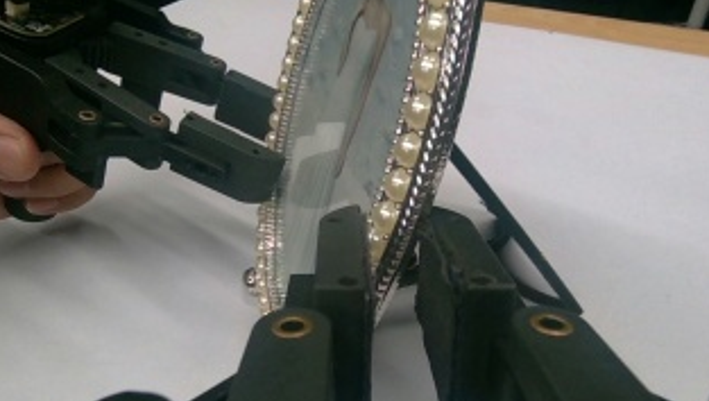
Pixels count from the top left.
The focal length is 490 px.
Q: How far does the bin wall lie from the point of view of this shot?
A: No bin wall in view, so I can't say.
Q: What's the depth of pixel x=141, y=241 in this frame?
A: 25.3 cm
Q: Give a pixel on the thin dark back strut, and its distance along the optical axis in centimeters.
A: x=504, y=218, 24.0 cm
